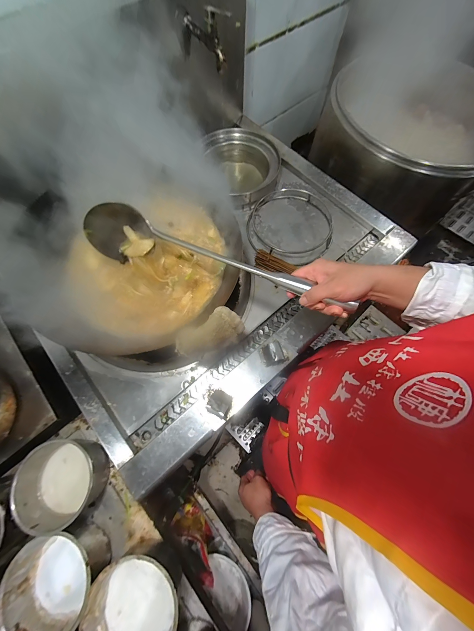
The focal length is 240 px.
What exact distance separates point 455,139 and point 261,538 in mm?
1451

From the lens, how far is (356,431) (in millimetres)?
257

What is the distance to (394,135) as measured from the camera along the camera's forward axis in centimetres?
101.0

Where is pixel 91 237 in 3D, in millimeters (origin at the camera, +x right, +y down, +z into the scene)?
(-299, -160, 504)

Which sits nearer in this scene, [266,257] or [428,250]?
[266,257]

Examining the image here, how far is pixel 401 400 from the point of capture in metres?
0.240

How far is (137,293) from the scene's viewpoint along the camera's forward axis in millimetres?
588

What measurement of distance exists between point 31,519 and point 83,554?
12.3cm

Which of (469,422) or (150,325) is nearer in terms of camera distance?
(469,422)

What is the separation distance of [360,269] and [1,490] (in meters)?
0.763

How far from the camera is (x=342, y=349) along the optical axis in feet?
1.319

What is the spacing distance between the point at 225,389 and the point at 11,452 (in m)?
0.501

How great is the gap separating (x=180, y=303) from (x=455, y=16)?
4.078ft

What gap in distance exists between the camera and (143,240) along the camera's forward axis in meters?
0.544

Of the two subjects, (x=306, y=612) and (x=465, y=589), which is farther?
(x=306, y=612)

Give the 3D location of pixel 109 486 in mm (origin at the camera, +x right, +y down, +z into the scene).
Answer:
(-279, 374, 533)

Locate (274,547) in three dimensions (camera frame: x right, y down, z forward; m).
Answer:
(0.061, 0.376, 0.395)

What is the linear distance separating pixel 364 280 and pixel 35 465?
0.695 m

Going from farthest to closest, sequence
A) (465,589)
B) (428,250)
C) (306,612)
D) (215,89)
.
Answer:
(428,250)
(215,89)
(306,612)
(465,589)

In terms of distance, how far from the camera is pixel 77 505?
501mm

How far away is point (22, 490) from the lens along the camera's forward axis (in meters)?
0.489

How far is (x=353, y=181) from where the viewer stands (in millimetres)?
875

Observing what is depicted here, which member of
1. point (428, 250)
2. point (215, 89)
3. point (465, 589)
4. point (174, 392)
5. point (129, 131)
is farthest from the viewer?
point (428, 250)
